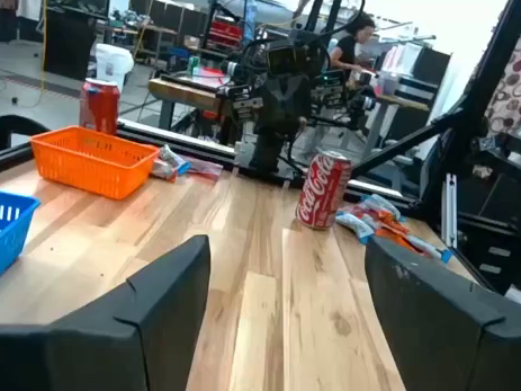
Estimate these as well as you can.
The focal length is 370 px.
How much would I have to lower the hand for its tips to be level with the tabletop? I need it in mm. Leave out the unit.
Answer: 195
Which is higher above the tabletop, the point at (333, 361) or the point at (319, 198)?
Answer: point at (319, 198)
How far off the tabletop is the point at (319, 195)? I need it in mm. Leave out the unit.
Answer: 57
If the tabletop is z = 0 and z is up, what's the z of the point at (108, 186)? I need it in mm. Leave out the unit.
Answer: 17
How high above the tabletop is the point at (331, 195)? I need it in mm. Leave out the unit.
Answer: 61
